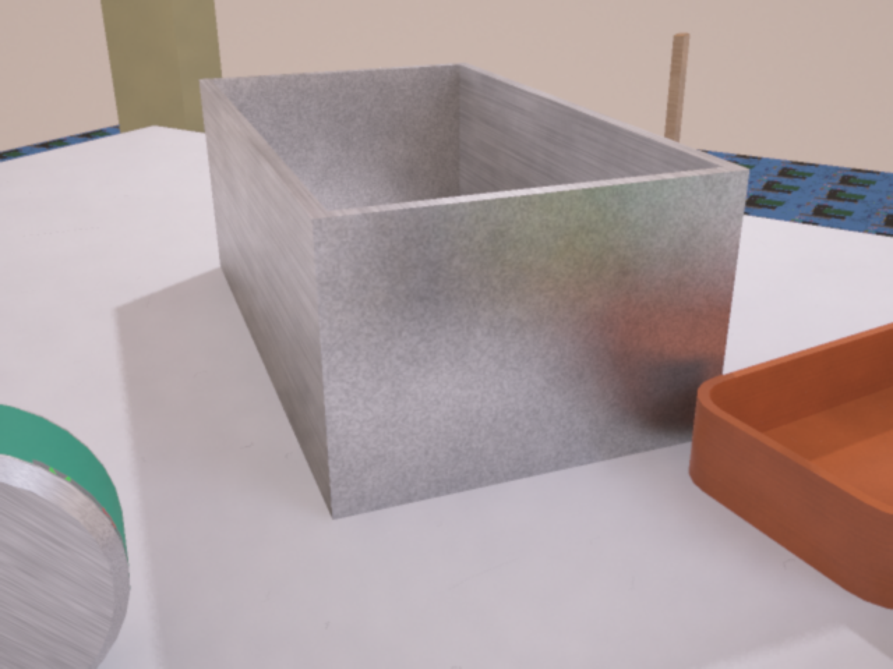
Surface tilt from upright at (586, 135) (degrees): 0
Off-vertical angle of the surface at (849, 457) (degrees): 90
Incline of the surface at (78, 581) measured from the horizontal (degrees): 90
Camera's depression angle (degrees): 25
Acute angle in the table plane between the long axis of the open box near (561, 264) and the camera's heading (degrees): 20
